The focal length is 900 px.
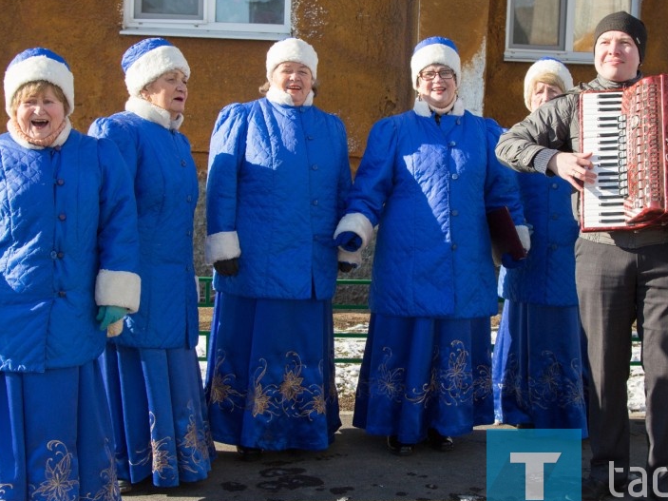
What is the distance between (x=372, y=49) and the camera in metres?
8.41

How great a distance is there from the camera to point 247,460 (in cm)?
457

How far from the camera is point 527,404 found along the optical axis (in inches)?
200

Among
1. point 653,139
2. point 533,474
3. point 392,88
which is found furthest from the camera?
point 392,88

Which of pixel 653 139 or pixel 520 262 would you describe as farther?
pixel 520 262

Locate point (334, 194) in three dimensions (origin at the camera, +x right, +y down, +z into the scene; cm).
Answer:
(0, -29, 464)

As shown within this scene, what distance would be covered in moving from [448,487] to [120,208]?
2.02 m

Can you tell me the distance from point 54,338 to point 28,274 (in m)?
0.26

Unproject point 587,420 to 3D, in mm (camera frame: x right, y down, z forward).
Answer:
(1416, 949, 4987)

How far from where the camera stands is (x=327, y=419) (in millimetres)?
4757

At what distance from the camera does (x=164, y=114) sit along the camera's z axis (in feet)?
13.7

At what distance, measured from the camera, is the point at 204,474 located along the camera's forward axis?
4139mm

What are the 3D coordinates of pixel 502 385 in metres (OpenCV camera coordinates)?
(0.98, 0.78, 5.19)

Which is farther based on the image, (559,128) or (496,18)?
(496,18)

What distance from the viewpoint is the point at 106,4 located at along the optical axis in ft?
27.1

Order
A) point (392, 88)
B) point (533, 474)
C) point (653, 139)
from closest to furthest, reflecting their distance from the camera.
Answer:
point (653, 139)
point (533, 474)
point (392, 88)

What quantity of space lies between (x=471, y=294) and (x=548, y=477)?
986mm

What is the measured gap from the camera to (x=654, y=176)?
3530mm

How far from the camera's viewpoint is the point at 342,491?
419cm

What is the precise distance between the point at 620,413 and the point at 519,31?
6.12 metres

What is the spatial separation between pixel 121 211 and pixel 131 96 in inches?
35.6

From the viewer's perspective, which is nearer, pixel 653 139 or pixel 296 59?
pixel 653 139

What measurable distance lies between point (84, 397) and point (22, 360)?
0.32 meters
